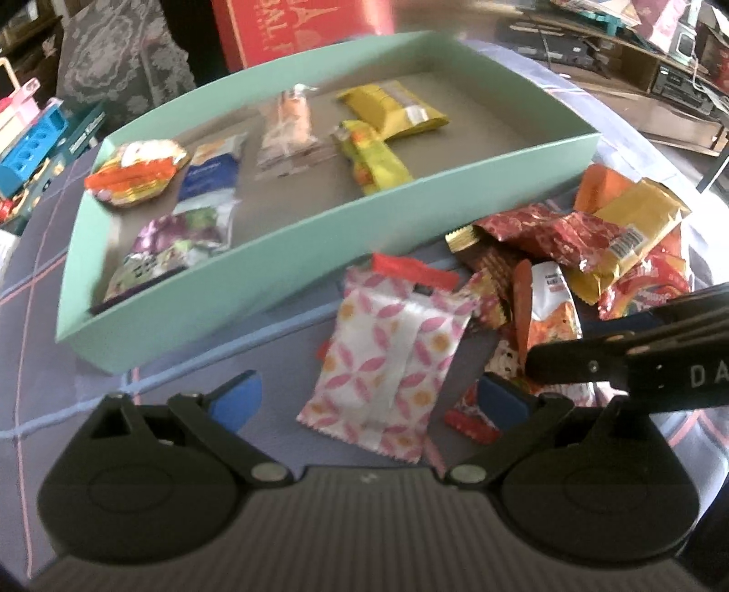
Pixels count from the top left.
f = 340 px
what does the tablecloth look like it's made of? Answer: some kind of fabric
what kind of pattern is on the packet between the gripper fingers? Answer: it has pink and yellowish petal or leaf shapes on a pale background.
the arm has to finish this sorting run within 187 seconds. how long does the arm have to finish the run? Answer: 187 seconds
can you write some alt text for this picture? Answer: a black gripper reaches toward small wrapped snacks on a table, with a pale green bin holding more of them behind.
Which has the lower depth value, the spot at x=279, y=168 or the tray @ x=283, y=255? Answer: The tray @ x=283, y=255.
